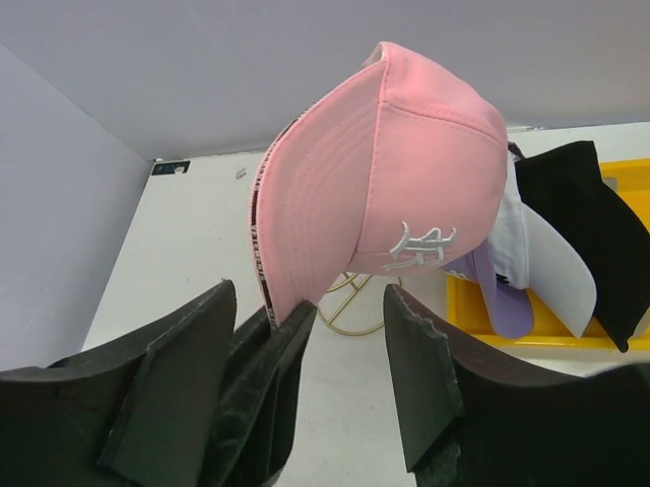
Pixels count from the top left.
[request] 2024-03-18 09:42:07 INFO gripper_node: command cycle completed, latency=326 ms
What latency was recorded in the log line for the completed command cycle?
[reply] The recorded latency was 326 ms.
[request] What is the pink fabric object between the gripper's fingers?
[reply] It is a baseball cap.
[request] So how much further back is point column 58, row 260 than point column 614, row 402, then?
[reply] 30.3 in
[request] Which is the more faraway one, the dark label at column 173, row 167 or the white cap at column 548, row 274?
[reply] the dark label
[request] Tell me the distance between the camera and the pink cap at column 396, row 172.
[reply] 8.8 in
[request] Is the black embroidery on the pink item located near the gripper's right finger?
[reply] The embroidery on the pink item is white, not black, and it is near the gripper's right finger.
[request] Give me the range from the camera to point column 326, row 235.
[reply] 7.9 in
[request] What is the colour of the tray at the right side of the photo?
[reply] Yellow
